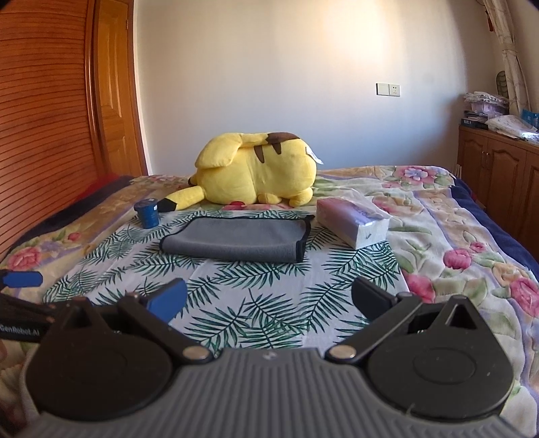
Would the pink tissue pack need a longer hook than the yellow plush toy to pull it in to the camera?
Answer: no
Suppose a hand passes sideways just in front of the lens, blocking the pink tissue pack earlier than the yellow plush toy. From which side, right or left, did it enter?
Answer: right
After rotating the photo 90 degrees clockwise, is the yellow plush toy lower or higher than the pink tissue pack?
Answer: higher
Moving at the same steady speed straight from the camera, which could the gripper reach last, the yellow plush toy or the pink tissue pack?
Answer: the yellow plush toy
